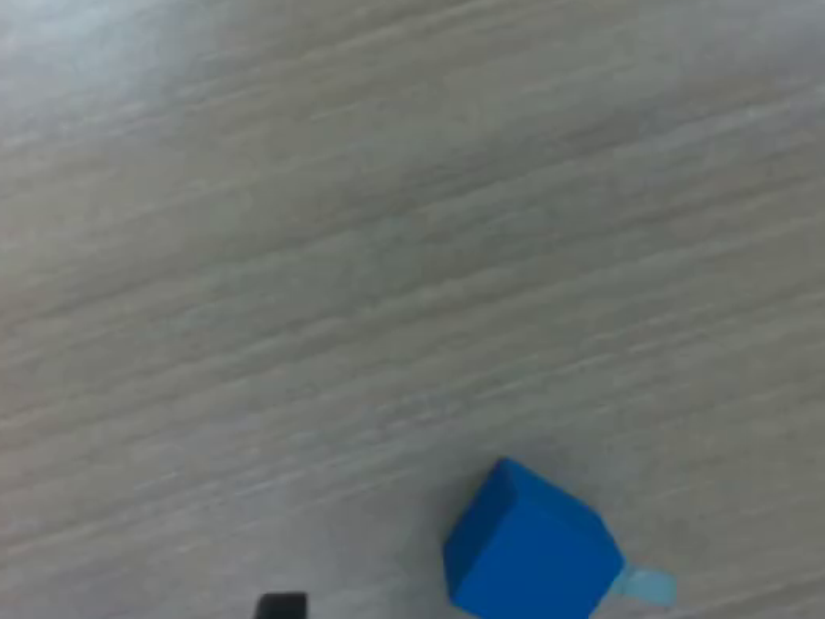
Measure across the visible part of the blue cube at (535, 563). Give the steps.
Physical size ≈ 3.3 cm
Edges: (463, 518), (598, 603)
Apparent size = √((598 − 463)² + (603 − 518)²) = 160 px
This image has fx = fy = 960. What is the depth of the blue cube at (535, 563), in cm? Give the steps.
Distance from the camera = focal length × physical size / apparent size = 960 × 3.3 / 160 = 19.8 cm
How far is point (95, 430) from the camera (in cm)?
20.9
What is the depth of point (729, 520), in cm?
21.3
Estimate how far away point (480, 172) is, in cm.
20.0
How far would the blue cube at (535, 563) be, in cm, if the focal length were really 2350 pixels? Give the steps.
Distance from the camera = focal length × physical size / apparent size = 2350 × 3.3 / 160 = 48.5 cm
